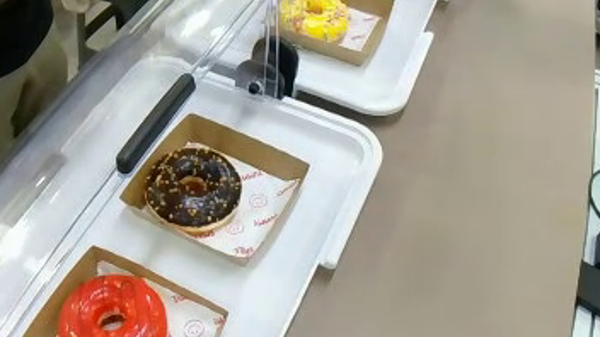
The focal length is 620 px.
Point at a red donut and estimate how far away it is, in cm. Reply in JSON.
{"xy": [113, 320], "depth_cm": 50.5}
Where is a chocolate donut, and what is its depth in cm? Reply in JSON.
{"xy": [191, 188], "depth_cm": 58.6}
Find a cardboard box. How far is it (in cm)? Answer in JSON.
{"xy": [362, 0], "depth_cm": 80.1}
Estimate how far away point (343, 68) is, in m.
0.726
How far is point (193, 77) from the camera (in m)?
0.432
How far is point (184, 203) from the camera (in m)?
0.577
